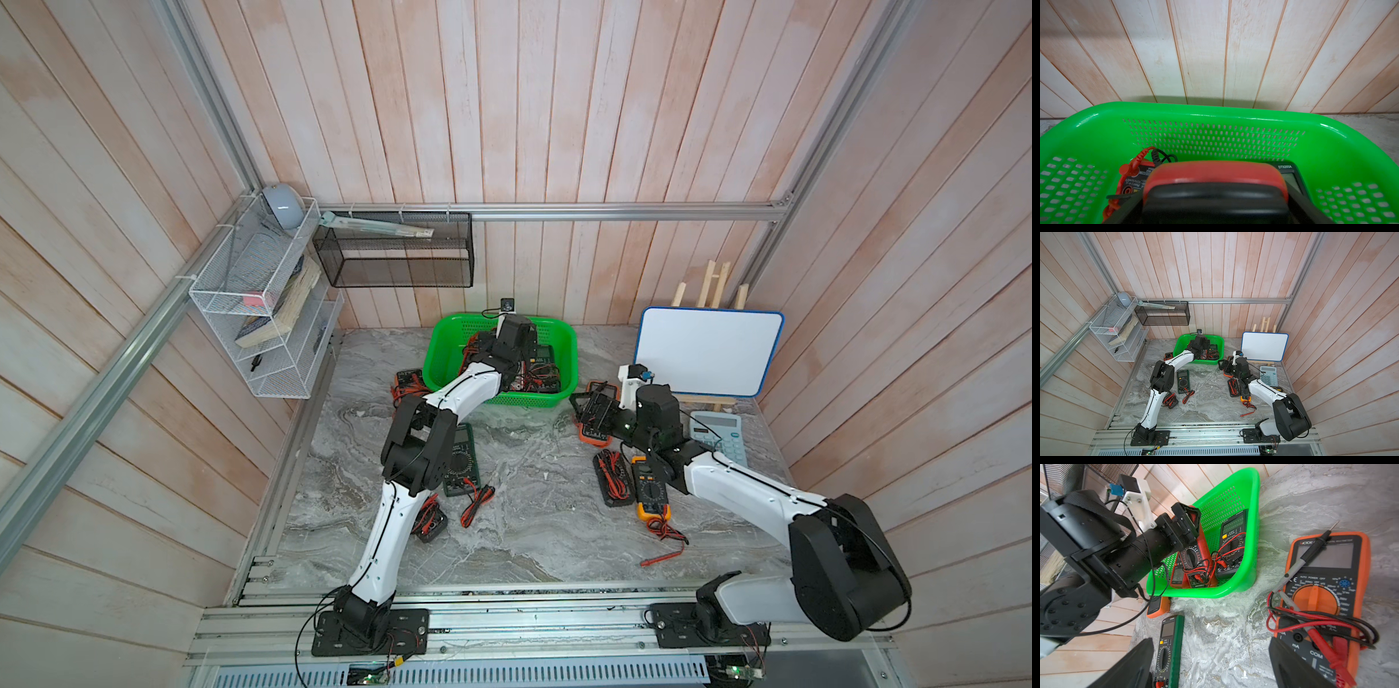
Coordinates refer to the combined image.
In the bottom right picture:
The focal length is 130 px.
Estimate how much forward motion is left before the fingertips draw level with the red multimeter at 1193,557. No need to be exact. Along where the gripper points, the separation between its tips and the red multimeter at 1193,557 is 9 in.
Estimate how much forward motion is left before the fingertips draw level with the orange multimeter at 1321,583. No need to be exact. Along where the gripper points, the separation between its tips and the orange multimeter at 1321,583 is 3 in.
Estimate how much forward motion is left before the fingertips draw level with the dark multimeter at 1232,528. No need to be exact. Along where the gripper points, the separation between its tips and the dark multimeter at 1232,528 is 11 in.
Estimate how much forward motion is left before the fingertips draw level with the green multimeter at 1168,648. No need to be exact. Along where the gripper points, the separation between its tips and the green multimeter at 1168,648 is 6 in.
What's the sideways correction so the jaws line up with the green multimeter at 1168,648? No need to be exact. To line the gripper up with the green multimeter at 1168,648, it needs to move 5 in to the left.
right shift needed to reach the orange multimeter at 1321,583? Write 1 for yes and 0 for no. 1
